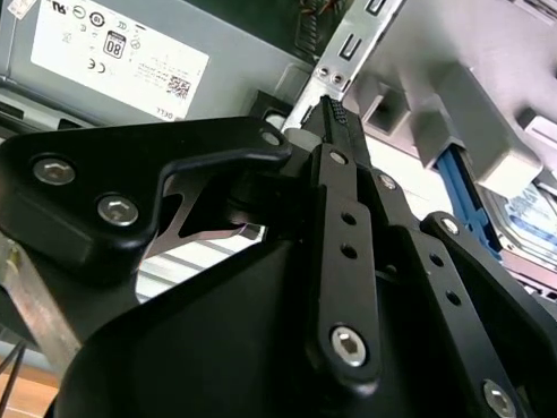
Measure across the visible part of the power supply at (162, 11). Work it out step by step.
True size ≈ 16.3 cm
Edge pixels: (2, 24), (297, 1)
Size in the image = √((297 - 2)² + (24 - 1)²) = 296 px
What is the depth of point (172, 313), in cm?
6.4
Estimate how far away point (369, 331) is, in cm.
6.7
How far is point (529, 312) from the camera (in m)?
0.093
